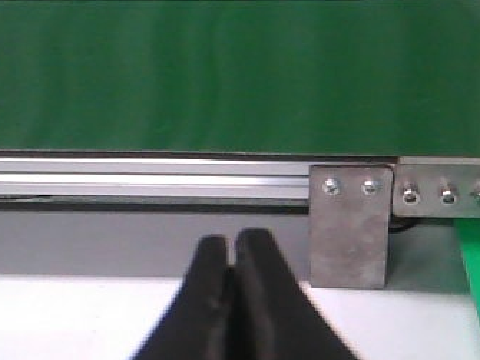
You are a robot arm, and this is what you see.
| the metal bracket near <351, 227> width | 33 millimetres |
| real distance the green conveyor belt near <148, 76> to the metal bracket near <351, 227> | 123 millimetres |
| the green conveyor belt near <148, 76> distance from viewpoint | 350 millimetres |
